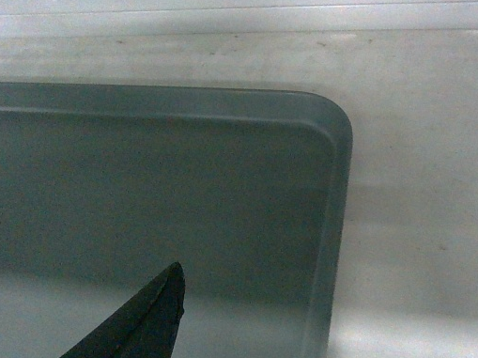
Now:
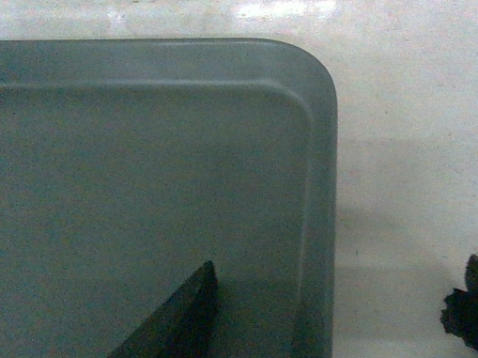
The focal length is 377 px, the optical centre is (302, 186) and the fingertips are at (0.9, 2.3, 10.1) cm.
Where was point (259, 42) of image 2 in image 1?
[301, 95]
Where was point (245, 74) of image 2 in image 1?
[290, 116]
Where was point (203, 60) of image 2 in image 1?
[261, 104]
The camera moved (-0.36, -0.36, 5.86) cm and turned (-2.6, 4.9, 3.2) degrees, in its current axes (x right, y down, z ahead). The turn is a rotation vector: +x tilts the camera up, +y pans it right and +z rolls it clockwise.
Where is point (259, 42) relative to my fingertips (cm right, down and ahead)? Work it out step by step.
In image 1: (301, 95)
Lens distortion: small
Corrected for the turn = (301, 95) rotated by (2.6, -4.9, -3.2) degrees = (263, 77)
Parallax in y = 77 − 42 = 35 px
Pixels from centre = 77 − 186 = -109 px
Depth = (focal length × move down − pixels from centre × move ahead) / parallax = (377 × (-0.36) − (-109) × 5.86) / 35 = (-135.72 − (-638.74)) / 35 = 503.02 / 35 = 14.4 cm
Right of the camera = (x − centre x) × depth / focal length = (259 − 302) × 14.4 / 377 = -1.6 cm
Down from the camera = (y − centre y) × depth / focal length = (42 − 186) × 14.4 / 377 = -5.5 cm
Offset = (right, down, depth) − fingertips = (-1.6, -5.5, 14.4) − (0.9, 2.3, 10.1) = (-2.5, -7.8, 4.3) cm
Between the fingers? no
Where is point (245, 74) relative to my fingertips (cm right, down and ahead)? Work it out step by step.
In image 1: (290, 116)
Lens distortion: small
Corrected for the turn = (290, 116) rotated by (2.6, -4.9, -3.2) degrees = (253, 99)
Parallax in y = 99 − 74 = 25 px
Pixels from centre = 99 − 186 = -87 px
Depth = (focal length × move down − pixels from centre × move ahead) / parallax = (377 × (-0.36) − (-87) × 5.86) / 25 = (-135.72 − (-509.82)) / 25 = 374.1 / 25 = 15.0 cm
Right of the camera = (x − centre x) × depth / focal length = (245 − 302) × 15.0 / 377 = -2.3 cm
Down from the camera = (y − centre y) × depth / focal length = (74 − 186) × 15.0 / 377 = -4.5 cm
Offset = (right, down, depth) − fingertips = (-2.3, -4.5, 15.0) − (0.9, 2.3, 10.1) = (-3.2, -6.8, 4.9) cm
Between the fingers? no
